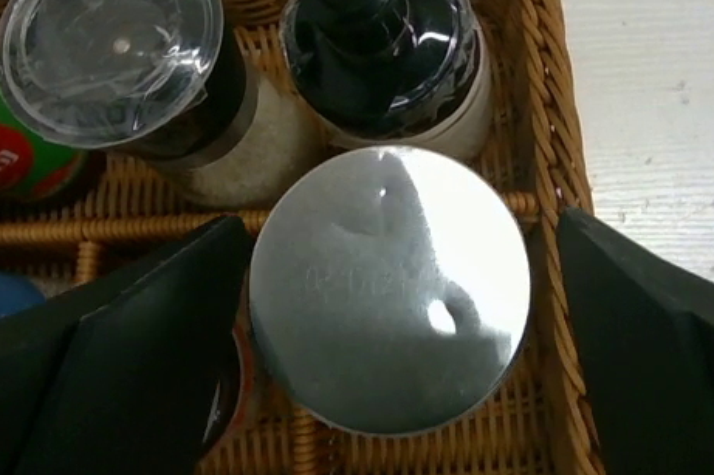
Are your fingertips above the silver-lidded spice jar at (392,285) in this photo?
Yes.
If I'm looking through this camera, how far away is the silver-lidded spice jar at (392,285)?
11.6 centimetres.
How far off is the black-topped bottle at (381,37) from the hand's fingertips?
5.0 centimetres.
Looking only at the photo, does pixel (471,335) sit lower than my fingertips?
Yes.
